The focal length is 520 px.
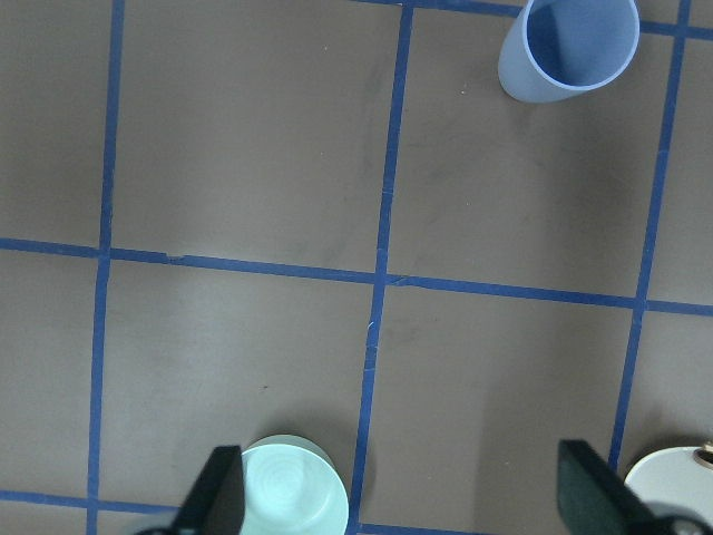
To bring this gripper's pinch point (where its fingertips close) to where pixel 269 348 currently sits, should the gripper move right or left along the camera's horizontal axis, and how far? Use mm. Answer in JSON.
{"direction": "left", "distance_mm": 93}

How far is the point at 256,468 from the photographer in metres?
0.478

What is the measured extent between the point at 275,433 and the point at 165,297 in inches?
6.30

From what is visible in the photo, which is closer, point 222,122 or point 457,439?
point 222,122

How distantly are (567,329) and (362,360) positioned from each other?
7.41 inches

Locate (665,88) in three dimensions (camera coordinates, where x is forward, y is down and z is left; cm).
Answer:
(44.7, -15.5, -26.6)

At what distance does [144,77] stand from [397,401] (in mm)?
361

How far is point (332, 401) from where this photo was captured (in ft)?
1.563

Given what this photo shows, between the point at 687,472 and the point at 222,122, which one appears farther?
the point at 687,472

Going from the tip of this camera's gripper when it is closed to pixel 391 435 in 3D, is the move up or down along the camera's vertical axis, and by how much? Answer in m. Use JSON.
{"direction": "down", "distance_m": 0.098}

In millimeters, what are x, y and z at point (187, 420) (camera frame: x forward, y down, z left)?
(478, 141, 158)

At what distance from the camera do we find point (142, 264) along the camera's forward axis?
46.0 cm

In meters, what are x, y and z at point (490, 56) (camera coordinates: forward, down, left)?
(0.442, -0.180, -0.113)

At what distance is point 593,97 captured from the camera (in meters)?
0.447

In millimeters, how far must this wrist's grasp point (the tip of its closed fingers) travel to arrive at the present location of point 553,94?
304

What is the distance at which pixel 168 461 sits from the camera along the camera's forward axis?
48.2 centimetres

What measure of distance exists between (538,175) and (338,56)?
0.202 m

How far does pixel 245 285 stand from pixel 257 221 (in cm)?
5.9

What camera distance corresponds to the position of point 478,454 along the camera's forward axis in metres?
0.484

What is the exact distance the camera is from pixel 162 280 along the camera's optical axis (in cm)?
46.2

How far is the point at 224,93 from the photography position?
1.454 ft

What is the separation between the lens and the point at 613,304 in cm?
46.8

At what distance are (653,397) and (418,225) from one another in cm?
27.1

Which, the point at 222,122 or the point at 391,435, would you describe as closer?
the point at 222,122

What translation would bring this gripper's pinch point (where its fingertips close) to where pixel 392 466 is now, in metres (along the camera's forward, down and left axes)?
(0.324, 0.128, -0.020)
